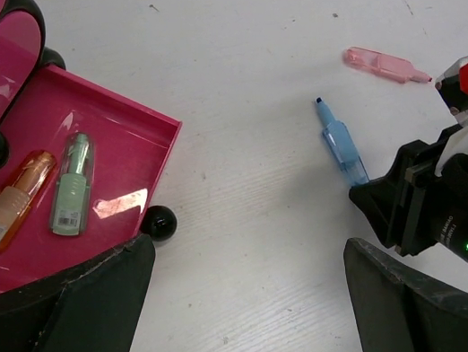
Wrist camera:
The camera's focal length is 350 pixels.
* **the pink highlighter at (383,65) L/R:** right
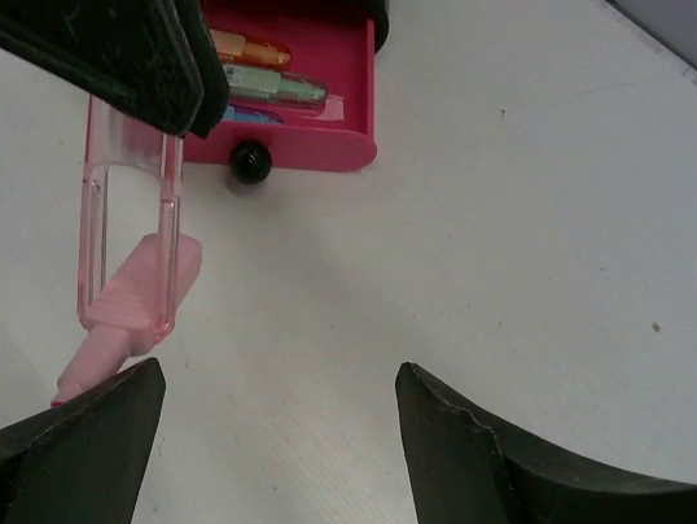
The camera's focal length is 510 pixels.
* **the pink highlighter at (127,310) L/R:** left
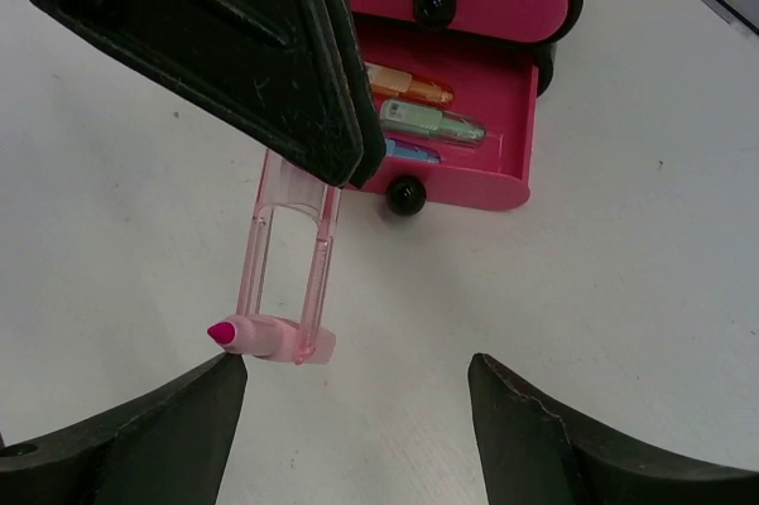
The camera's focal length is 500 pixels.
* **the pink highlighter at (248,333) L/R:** left
